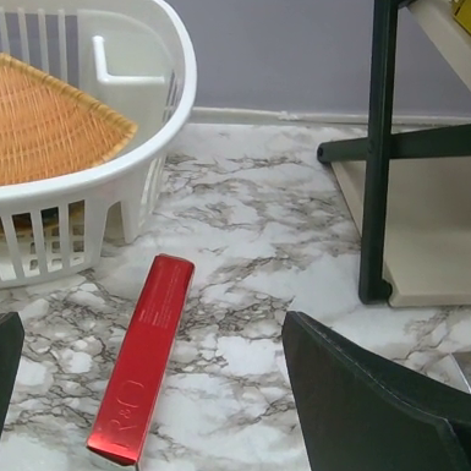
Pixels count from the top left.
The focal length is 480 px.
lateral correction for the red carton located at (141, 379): left
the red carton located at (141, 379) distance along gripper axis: 9 centimeters
